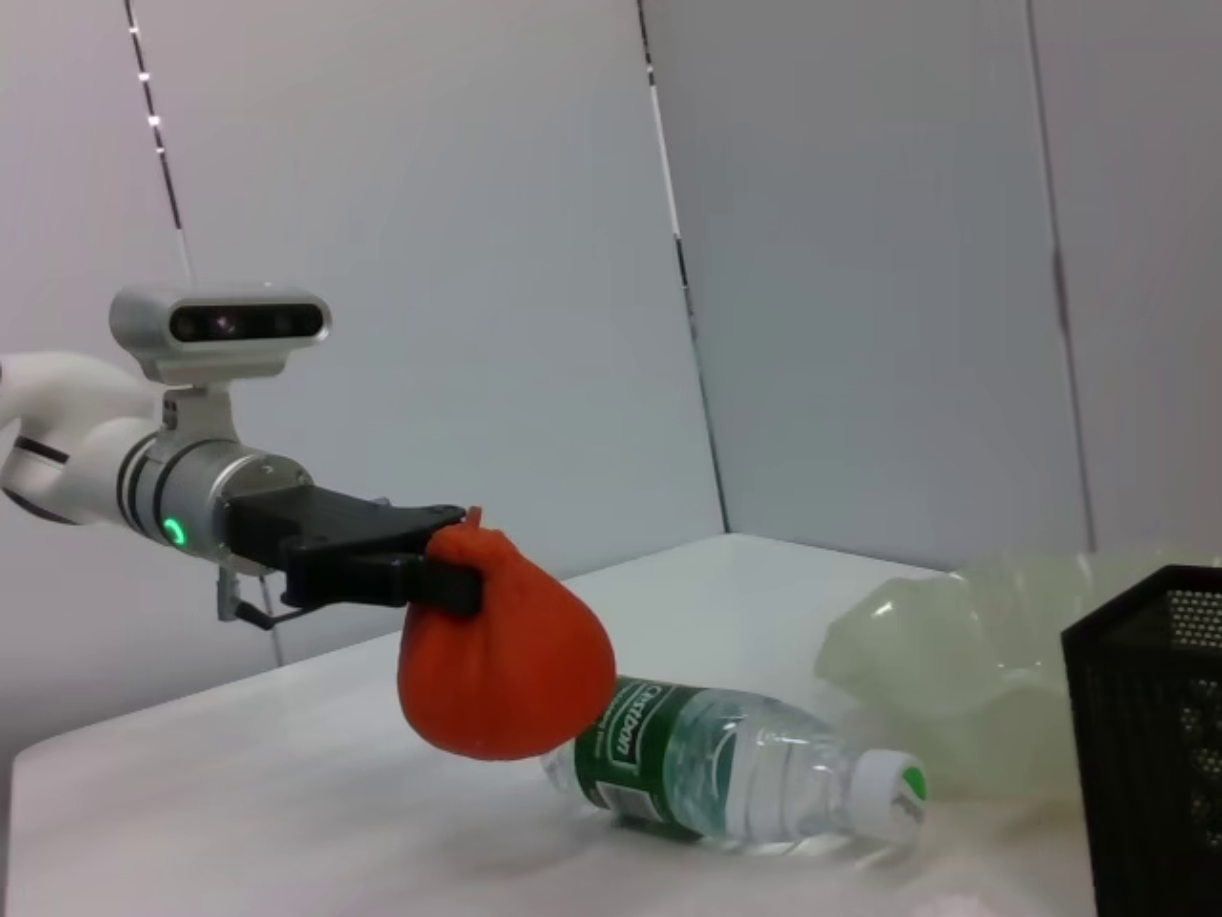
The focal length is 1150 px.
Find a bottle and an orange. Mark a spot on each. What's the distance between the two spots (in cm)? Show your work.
Bottle: at (736, 767), depth ≈ 46.4 cm
Orange: at (501, 652), depth ≈ 43.3 cm
Difference in the image plane ≈ 10.4 cm
Depth difference = 46.4 − 43.3 = 3.1 cm
Straight-line distance = √(difference in the image plane² + depth difference²) = √(10.4² + 3.1²) = 10.9 cm
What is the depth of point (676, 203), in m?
1.017
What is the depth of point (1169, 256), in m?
0.613
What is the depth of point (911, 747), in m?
0.509
